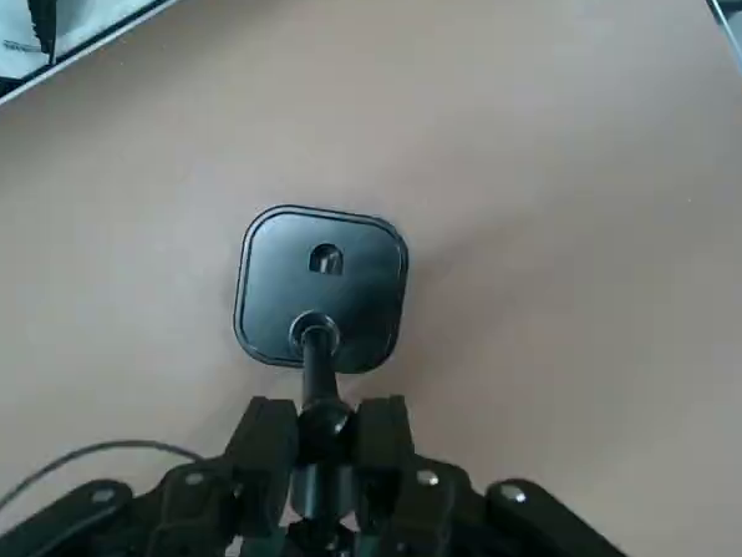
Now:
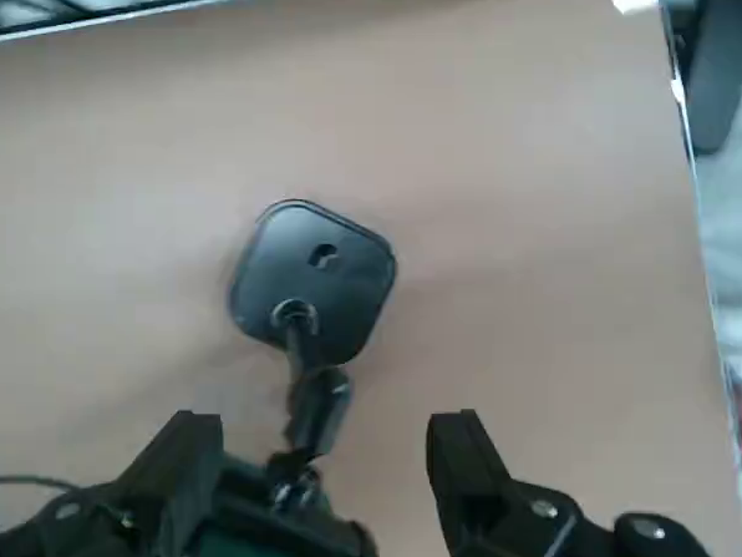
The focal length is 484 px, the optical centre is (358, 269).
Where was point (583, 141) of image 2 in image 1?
[581, 41]
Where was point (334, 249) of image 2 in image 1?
[333, 247]
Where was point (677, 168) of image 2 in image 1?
[707, 35]
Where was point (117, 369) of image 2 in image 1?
[151, 432]
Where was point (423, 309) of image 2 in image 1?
[451, 283]
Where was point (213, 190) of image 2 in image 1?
[190, 223]
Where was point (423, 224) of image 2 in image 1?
[424, 191]
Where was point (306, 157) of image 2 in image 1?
[276, 158]
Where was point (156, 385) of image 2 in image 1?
[194, 439]
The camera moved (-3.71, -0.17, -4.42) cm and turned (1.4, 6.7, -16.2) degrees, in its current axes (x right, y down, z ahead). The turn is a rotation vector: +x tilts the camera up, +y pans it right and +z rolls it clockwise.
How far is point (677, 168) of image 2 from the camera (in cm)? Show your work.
Match in image 1: (707, 35)
Lens distortion: small
Corrected for the turn = (707, 35) rotated by (-1.4, -6.7, 16.2) degrees = (669, 156)
Disparity in y = 156 − 168 = -12 px
Pixels from centre = 156 − 269 = -113 px
Depth = (focal length × move down − pixels from centre × move ahead) ÷ disparity = (484 × (-0.17) − (-113) × (-4.42)) ÷ (-12) = (-82.28 − 499.46) ÷ (-12) = -581.74 ÷ (-12) = 48.5 cm
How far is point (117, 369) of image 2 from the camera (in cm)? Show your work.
Match in image 1: (151, 432)
Lens distortion: small
Corrected for the turn = (151, 432) rotated by (-1.4, -6.7, 16.2) degrees = (36, 379)
Disparity in x = 36 − 117 = -81 px
Pixels from centre = 36 − 358 = -322 px
Depth = (focal length × move right − pixels from centre × move ahead) ÷ disparity = (484 × (-3.71) − (-322) × (-4.42)) ÷ (-81) = (-1795.64 − 1423.24) ÷ (-81) = -3218.88 ÷ (-81) = 39.7 cm
